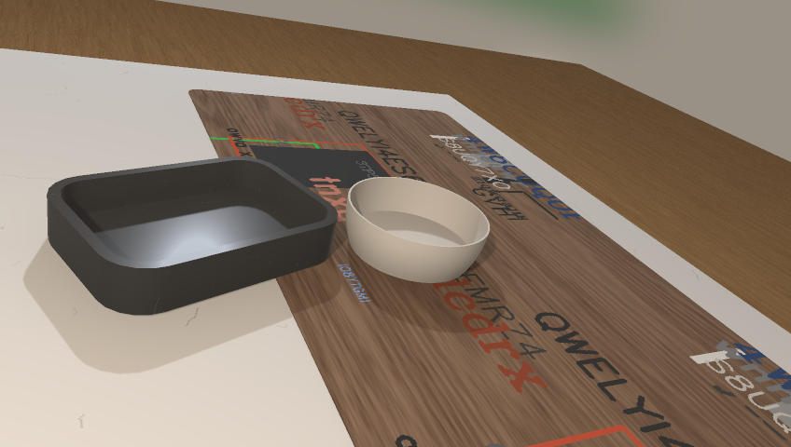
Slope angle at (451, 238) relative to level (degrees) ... 0
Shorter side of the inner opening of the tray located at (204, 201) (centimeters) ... 9
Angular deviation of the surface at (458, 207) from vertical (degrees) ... 5
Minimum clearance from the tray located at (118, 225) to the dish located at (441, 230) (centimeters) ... 1
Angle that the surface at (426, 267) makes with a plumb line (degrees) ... 13
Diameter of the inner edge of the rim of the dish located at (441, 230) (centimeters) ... 9
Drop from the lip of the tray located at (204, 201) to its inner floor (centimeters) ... 2
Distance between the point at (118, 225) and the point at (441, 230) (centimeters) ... 21
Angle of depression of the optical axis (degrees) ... 26
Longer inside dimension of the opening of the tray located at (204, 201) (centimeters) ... 13
